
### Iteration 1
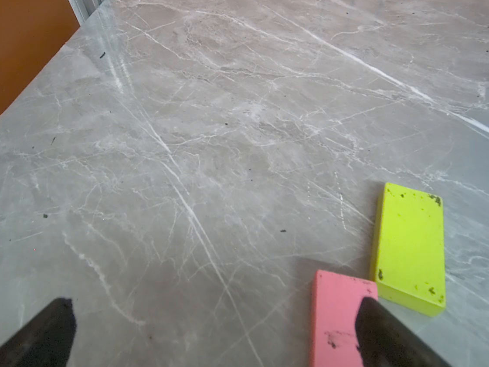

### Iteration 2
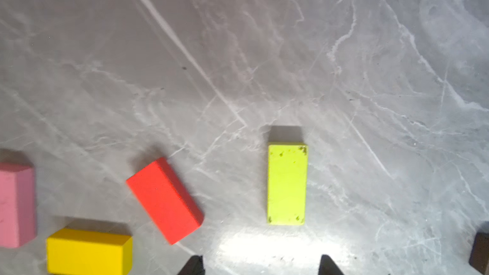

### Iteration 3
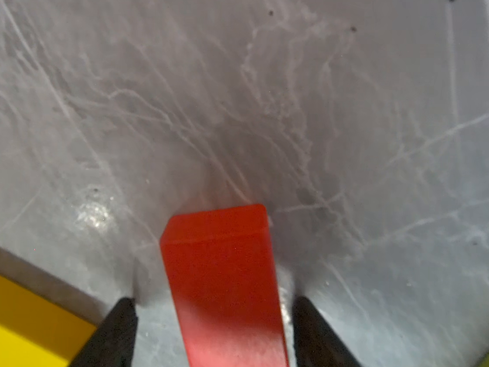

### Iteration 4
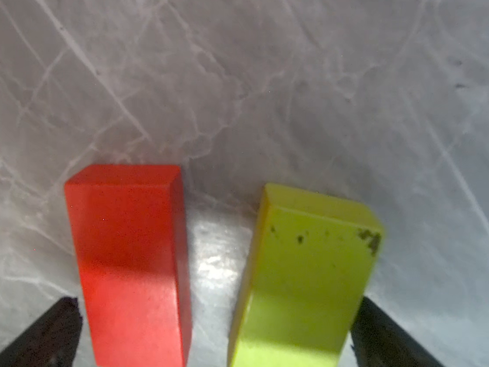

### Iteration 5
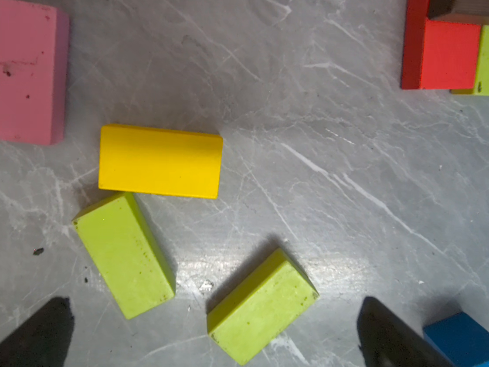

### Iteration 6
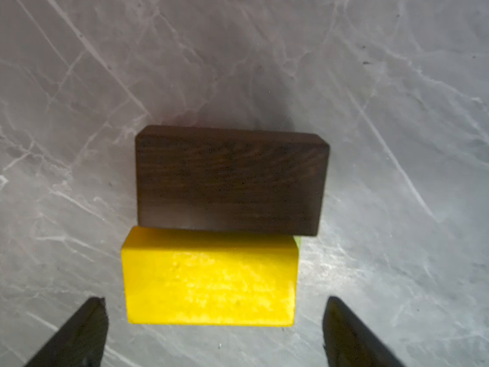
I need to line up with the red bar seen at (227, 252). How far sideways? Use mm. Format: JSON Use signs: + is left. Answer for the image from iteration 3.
{"left_mm": -4}
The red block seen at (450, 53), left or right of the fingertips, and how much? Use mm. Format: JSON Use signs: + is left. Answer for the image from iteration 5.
{"left_mm": -121}
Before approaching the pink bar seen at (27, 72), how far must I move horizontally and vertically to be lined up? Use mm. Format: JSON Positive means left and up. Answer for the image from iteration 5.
{"left_mm": 84, "up_mm": 56}
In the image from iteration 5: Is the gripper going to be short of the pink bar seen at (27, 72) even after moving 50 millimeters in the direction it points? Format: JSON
{"estimate": true}
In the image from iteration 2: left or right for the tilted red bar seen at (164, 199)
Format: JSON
{"estimate": "left"}
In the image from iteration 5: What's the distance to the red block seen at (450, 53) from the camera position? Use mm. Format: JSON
{"estimate_mm": 148}
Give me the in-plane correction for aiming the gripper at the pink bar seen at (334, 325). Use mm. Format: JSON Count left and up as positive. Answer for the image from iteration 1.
{"left_mm": -57, "up_mm": -42}
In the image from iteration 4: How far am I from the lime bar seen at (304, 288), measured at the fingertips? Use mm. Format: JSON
{"estimate_mm": 34}
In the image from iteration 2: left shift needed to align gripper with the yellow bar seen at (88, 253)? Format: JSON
{"estimate": true}
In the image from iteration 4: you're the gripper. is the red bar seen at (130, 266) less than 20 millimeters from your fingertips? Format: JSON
{"estimate": false}
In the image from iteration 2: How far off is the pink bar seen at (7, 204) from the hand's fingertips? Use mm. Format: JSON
{"estimate_mm": 209}
